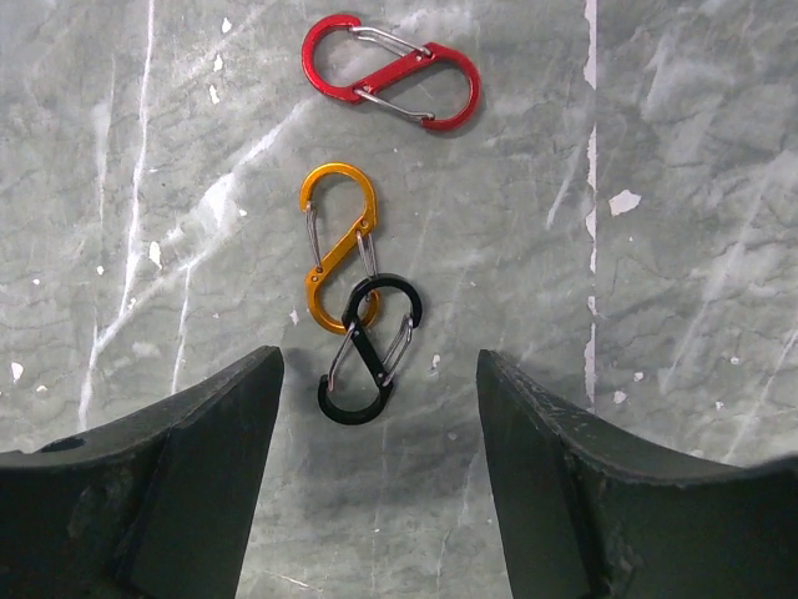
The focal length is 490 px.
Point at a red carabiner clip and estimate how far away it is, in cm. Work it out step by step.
Location: (425, 55)
Edge pixels: (303, 43), (478, 102)
Size in pixels = sqrt((478 - 303)^2 + (102 - 43)^2) = 185 px
Physical size ≈ 5.2 cm
Depth = focal length * physical size / size in pixels = 490 * 5.2 / 185 = 13.8 cm
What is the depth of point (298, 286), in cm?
15.4
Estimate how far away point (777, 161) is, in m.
0.14
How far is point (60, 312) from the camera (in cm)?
16.1
